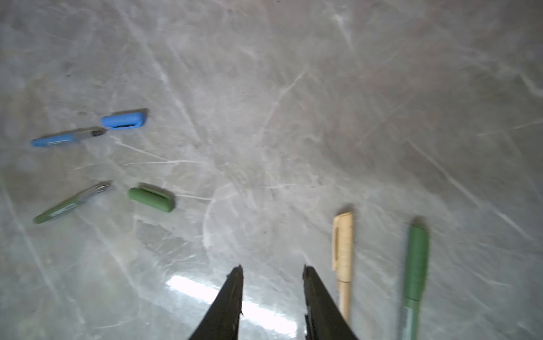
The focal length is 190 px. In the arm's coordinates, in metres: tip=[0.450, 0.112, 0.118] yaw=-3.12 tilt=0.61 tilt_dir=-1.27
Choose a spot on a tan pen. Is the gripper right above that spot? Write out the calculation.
Tan pen: at (343, 256)
Spot straight below the gripper: (290, 234)
Error right in the picture: about 0.051 m
Error up in the picture: about -0.014 m
Picture right, in the arm's axes = (cos(yaw), sin(yaw)) = (cos(-3.12), sin(-3.12)) = (-1.000, -0.022)
Picture up, in the arm's axes = (-sin(yaw), cos(yaw)) = (0.022, -1.000)
Move = error right * picture right + error up * picture up = 0.051 * (-1.000, -0.022) + (-0.014) * (0.022, -1.000) = (-0.051, 0.013) m
Target = tip + move = (0.450, 0.112) + (-0.051, 0.013) = (0.399, 0.125) m
Length of the move = sqrt((-0.051)^2 + 0.013^2) = 0.053 m
Lined up (within 0.02 m)? 0.053 >= 0.02, so no
